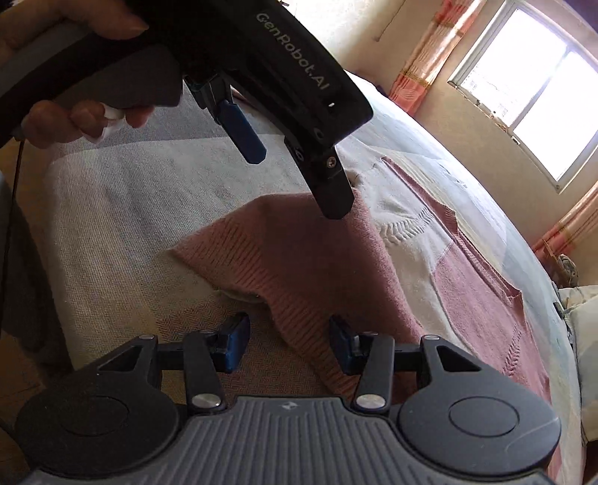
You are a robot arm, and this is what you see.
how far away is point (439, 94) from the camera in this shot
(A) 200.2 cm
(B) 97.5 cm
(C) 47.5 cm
(A)
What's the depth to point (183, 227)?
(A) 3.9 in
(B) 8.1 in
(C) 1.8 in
(B)
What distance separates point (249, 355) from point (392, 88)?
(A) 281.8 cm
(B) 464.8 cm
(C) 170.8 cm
(A)
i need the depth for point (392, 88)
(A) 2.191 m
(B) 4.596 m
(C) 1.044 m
(A)
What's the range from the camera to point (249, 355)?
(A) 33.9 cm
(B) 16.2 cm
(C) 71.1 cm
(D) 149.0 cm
(B)
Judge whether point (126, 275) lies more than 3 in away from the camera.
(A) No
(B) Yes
(B)
